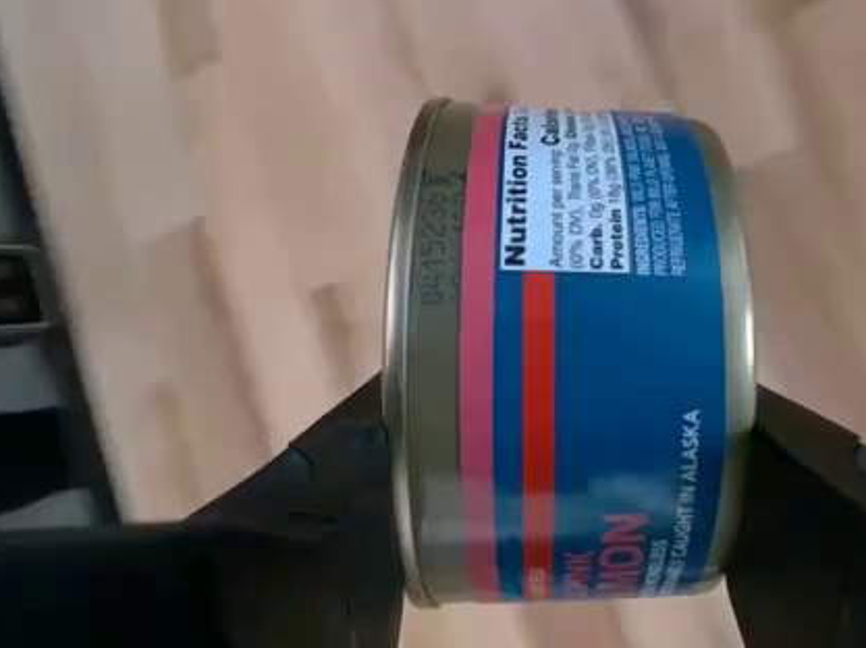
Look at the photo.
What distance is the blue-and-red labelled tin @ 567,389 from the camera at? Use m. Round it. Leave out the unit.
0.08

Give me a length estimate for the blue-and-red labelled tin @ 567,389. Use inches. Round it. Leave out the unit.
3

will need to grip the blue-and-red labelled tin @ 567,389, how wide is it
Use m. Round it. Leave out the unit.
0.04

